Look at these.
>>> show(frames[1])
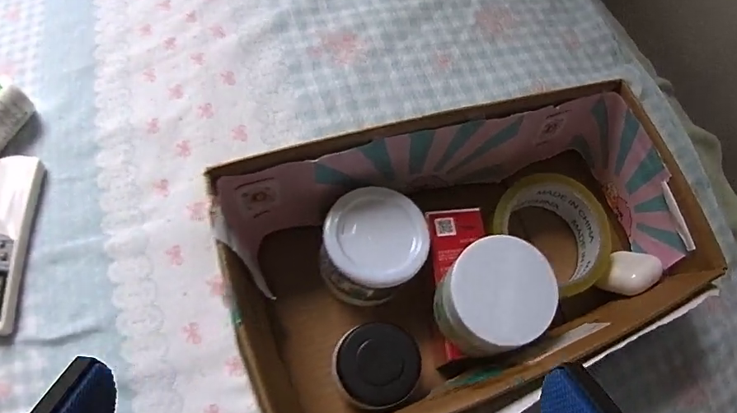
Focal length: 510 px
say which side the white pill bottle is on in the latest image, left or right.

Left.

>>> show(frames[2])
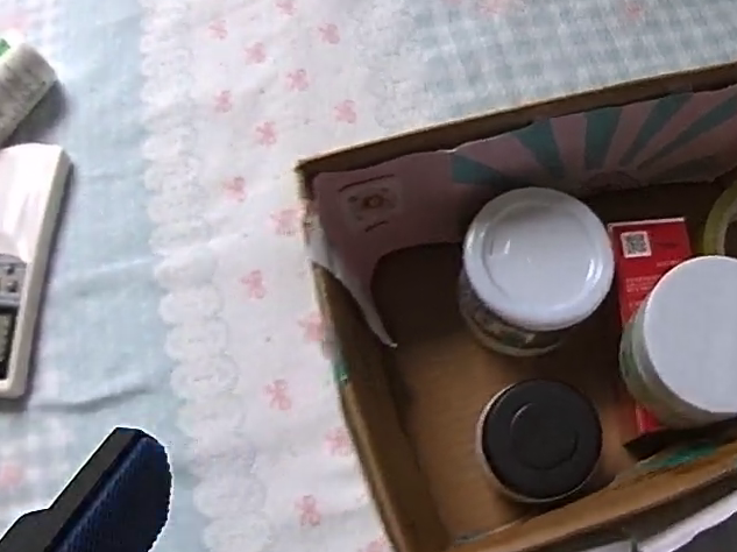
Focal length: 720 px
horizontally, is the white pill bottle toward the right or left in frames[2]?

Left.

